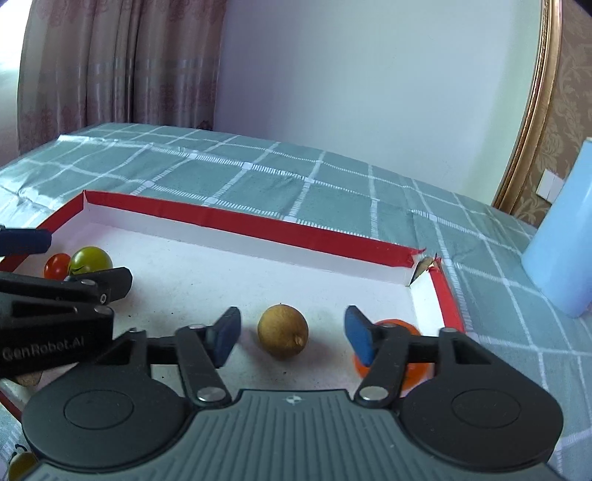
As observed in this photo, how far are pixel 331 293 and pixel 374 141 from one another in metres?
0.890

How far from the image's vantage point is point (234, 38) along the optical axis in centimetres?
94.3

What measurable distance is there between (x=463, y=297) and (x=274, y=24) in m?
1.158

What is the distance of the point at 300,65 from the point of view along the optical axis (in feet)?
2.989

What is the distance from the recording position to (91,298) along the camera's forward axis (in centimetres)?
9.6

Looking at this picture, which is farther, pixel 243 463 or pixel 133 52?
pixel 133 52

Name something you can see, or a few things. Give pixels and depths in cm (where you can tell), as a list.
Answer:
- tan longan-like fruit [282, 330]: 14.8 cm
- orange cherry tomato [417, 373]

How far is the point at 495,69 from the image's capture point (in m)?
0.585

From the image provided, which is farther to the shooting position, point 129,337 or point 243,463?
point 129,337

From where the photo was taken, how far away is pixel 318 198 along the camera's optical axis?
34.0 cm

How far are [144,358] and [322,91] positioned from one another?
3.531 feet

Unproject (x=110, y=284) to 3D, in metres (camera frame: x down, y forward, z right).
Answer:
(0.021, 0.127, -0.101)

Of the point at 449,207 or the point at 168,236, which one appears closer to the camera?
the point at 168,236

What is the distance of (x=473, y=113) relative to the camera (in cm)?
71.1

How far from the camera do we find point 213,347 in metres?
0.086

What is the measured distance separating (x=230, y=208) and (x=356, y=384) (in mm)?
214

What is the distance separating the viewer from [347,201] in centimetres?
34.9

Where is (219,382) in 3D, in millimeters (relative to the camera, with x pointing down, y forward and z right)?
(34, 61, -18)
